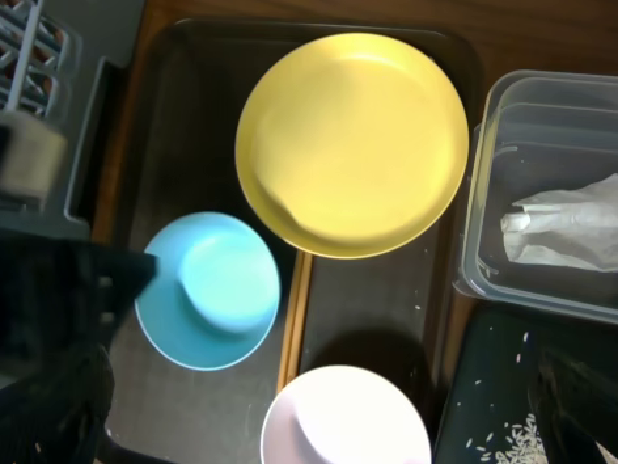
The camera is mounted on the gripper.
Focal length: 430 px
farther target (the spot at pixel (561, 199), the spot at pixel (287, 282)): The spot at pixel (287, 282)
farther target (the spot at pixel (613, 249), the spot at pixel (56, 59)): The spot at pixel (56, 59)
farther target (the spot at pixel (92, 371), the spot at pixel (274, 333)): The spot at pixel (274, 333)
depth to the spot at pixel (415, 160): 0.34 m
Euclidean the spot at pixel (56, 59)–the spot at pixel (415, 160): 0.30 m
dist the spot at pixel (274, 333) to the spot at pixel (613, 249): 0.26 m
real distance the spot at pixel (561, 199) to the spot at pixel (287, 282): 0.22 m
